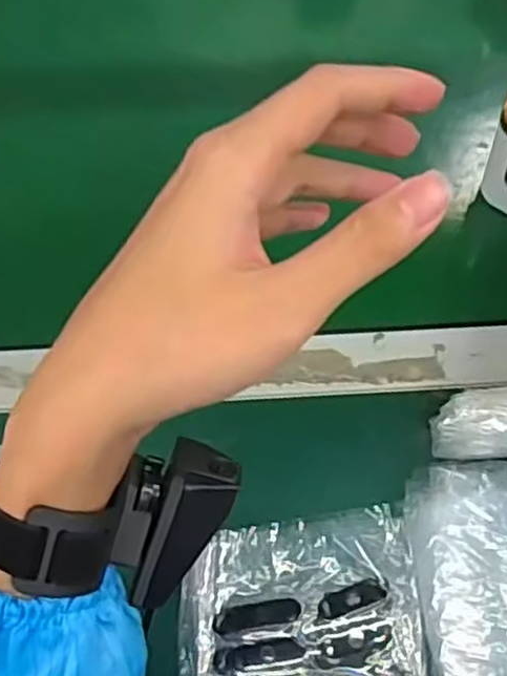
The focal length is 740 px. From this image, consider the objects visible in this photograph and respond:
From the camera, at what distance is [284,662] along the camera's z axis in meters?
0.380

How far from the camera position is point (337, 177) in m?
0.320

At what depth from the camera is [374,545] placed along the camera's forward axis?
39.9 centimetres

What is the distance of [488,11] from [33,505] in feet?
1.883

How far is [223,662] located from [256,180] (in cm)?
26.3

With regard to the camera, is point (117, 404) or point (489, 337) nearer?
point (117, 404)

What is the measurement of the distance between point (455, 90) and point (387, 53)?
0.068 meters

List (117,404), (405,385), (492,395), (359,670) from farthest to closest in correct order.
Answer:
(405,385)
(492,395)
(359,670)
(117,404)

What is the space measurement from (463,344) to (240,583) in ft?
0.688

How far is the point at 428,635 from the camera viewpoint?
0.369 meters

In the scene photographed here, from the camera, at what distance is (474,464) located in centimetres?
41.3

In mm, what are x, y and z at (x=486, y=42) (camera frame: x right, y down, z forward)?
(194, -237, 657)

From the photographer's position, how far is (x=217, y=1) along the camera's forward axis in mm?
1139

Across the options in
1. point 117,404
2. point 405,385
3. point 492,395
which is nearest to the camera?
point 117,404

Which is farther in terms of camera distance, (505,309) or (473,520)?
(505,309)

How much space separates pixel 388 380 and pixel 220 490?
215 mm

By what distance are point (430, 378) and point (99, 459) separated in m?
0.274

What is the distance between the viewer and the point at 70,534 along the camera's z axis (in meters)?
0.248

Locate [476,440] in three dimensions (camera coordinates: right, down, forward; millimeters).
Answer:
(127, 59, 413)

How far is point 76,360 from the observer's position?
24.0cm

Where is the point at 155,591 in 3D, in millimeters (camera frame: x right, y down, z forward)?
(-40, 103, 293)

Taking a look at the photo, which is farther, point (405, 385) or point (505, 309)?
point (505, 309)

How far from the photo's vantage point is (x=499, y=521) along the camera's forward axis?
390 millimetres
